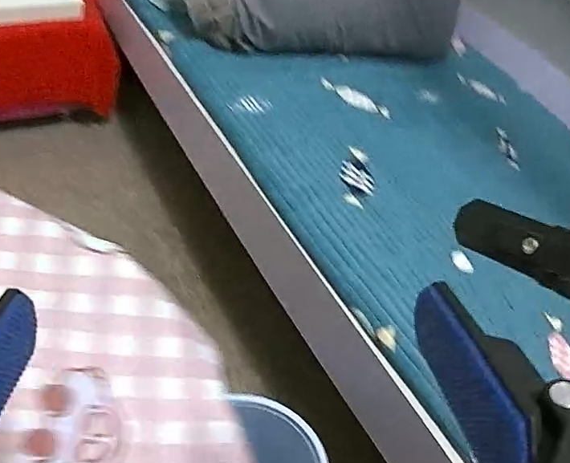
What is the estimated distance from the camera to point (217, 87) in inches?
37.76

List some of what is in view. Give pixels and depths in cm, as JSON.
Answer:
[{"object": "counter", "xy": [71, 236], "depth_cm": 27.8}]

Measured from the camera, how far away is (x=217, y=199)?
37.96 inches

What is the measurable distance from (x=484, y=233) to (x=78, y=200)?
119.4 cm

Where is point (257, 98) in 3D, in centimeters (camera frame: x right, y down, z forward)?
(-5.4, -27.0, 97.8)

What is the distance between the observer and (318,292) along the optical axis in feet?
2.506

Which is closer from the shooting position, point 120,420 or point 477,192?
point 120,420

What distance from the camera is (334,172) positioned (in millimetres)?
893

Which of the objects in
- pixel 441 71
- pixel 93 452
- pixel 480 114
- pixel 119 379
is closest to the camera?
pixel 93 452

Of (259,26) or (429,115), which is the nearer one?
(259,26)

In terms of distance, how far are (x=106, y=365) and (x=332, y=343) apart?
1.828ft

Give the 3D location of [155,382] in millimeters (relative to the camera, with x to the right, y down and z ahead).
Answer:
(-64, 80, 242)

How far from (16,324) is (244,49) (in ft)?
3.491

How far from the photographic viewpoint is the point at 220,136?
908 mm

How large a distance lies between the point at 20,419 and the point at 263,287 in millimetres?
1007

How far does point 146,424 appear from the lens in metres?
0.225

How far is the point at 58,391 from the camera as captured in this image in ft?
0.721

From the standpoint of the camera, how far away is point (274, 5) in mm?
1009
